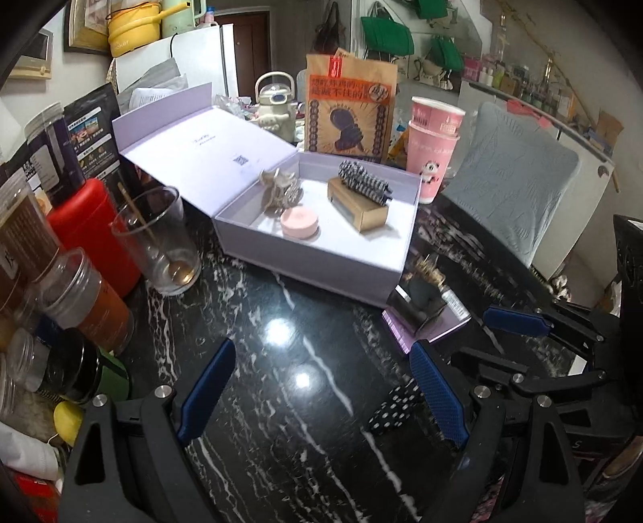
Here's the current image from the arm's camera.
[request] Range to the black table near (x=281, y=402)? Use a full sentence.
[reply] The camera is separated from the black table near (x=281, y=402) by 19.4 cm.
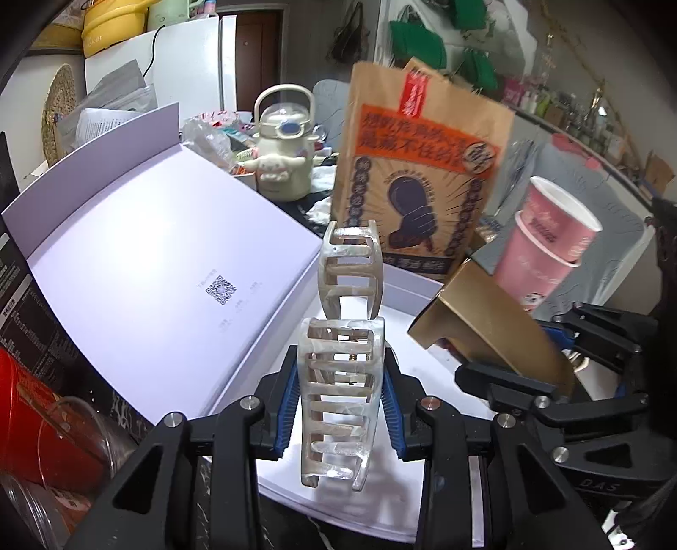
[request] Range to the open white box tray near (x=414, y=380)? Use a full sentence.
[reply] The camera is separated from the open white box tray near (x=414, y=380) by 9.1 cm.
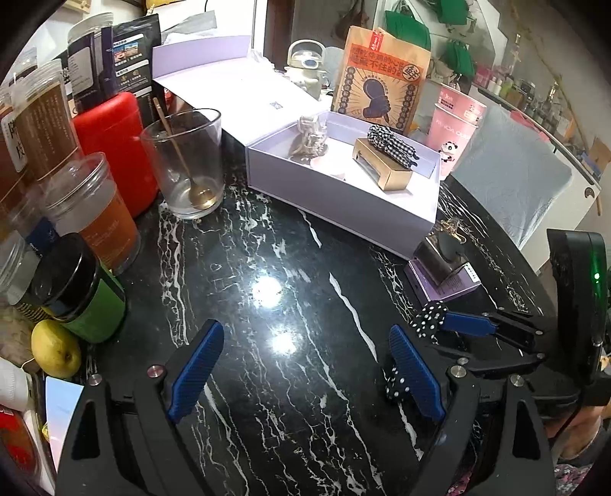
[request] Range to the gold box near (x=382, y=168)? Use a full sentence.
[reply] The camera is separated from the gold box near (x=382, y=168) by 29.6 cm.
